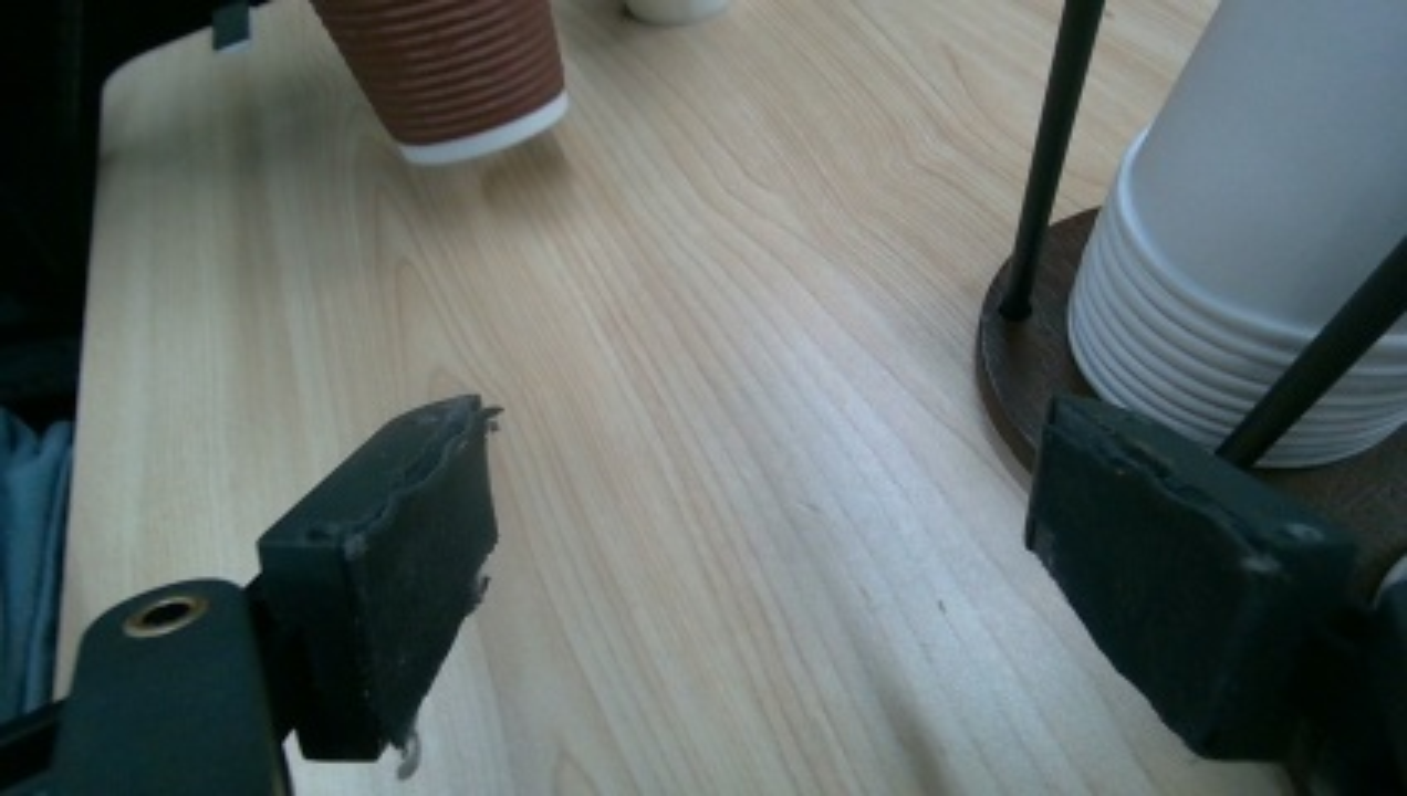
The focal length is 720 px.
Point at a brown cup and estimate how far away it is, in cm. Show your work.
Location: (452, 58)
Endpoints: (360, 81), (562, 81)
Span in the image = 562 - 360 = 202 px
Real span: about 6.2 cm
Distance from the camera = focal length * real span / span in the image = 720 * 6.2 / 202 = 22.1 cm
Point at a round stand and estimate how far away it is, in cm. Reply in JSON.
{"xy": [1352, 489], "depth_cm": 15.6}
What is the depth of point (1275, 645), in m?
0.062
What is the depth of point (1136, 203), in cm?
14.8
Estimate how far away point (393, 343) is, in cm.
24.7
